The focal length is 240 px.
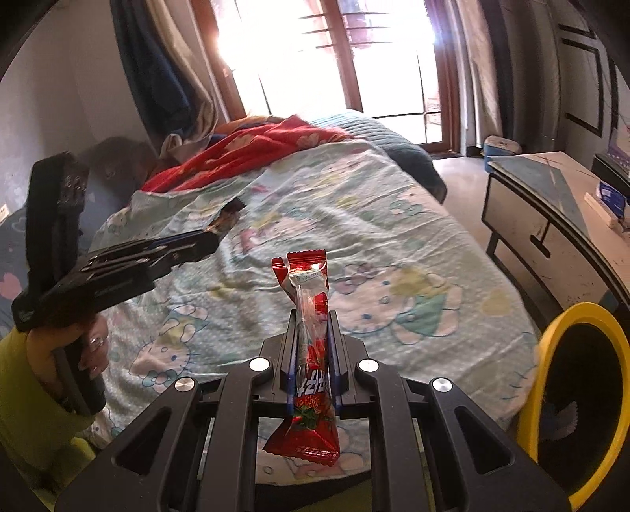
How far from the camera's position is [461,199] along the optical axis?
125.4cm

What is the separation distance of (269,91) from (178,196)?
1.316 meters

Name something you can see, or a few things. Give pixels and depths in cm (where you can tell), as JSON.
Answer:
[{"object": "yellow-rimmed bin", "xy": [579, 394]}, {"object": "red wrapper", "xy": [310, 355], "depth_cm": 9.1}]

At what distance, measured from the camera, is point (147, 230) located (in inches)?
18.24

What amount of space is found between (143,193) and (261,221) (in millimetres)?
386

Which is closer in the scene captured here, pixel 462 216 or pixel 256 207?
pixel 256 207

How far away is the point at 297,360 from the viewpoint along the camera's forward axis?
0.286ft

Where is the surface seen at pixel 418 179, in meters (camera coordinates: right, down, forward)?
(0.349, -0.262, 0.717)

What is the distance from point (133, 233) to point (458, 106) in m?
2.169

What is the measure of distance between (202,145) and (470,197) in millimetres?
1593

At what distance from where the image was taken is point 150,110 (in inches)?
35.89

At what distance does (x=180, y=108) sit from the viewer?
0.949 m

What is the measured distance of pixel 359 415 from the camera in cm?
6.5

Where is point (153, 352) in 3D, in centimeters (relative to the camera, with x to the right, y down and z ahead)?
(-18.3, 10.7, 21.8)

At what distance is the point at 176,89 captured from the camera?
88.4 centimetres

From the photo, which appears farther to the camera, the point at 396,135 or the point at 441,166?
the point at 441,166

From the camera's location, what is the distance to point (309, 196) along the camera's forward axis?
377 mm

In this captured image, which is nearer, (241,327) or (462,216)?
(241,327)
